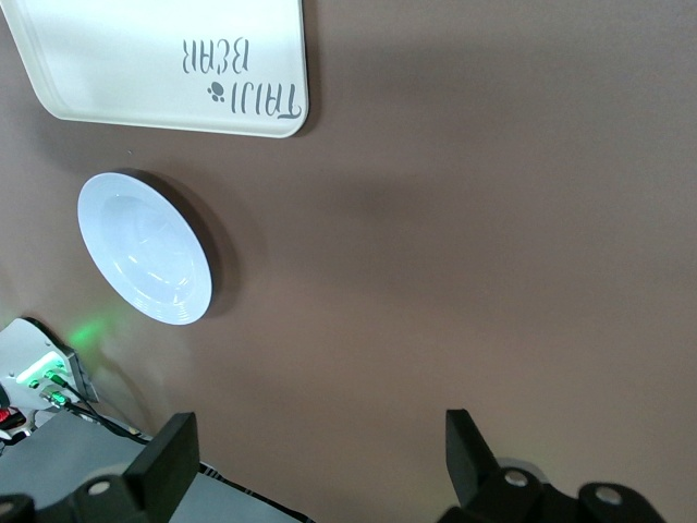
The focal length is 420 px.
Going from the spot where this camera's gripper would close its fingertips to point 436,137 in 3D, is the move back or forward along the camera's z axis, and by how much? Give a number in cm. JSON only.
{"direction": "forward", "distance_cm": 18.9}

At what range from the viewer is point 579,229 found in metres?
0.340

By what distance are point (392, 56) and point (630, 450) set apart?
1.443 ft

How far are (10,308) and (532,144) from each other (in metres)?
1.055

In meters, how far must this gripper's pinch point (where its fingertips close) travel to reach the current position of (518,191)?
0.263

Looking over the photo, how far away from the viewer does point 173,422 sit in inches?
5.48

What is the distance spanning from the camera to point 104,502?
0.318 ft

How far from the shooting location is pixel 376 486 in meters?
0.635

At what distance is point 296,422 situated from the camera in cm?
64.3

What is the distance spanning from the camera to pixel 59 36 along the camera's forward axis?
18.48 inches

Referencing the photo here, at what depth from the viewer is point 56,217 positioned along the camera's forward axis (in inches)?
25.51

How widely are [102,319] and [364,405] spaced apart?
502 millimetres

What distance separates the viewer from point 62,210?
633mm

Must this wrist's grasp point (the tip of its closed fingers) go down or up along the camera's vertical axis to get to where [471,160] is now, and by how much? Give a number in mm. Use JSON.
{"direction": "up", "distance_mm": 145}

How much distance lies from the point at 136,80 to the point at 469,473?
1.636ft

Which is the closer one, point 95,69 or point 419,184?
point 419,184

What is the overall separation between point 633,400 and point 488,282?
175 millimetres

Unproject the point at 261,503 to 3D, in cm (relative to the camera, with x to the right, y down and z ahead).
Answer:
(-18.0, 48.6, 84.4)

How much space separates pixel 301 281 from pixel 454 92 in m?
0.268

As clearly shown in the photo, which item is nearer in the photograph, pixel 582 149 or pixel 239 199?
pixel 582 149

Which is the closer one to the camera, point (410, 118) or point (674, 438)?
point (410, 118)

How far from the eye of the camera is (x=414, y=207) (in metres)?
0.392

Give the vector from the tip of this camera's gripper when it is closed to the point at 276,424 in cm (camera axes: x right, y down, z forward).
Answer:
(-10.8, 19.7, 50.4)

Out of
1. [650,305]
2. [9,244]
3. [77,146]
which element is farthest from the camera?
[9,244]

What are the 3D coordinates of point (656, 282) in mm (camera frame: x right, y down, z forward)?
(245, 16, 335)

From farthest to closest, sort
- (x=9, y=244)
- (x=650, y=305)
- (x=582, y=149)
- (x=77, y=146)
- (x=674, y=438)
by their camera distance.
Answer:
(x=9, y=244) > (x=77, y=146) > (x=674, y=438) > (x=650, y=305) > (x=582, y=149)

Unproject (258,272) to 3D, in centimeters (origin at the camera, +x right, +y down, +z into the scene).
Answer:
(-11.3, 1.2, 51.8)
